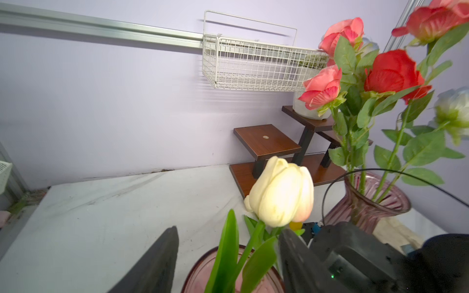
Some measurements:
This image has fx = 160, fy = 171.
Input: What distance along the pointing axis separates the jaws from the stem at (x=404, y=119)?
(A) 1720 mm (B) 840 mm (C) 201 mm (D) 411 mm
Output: (C)
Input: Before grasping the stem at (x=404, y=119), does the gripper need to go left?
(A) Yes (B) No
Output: (B)
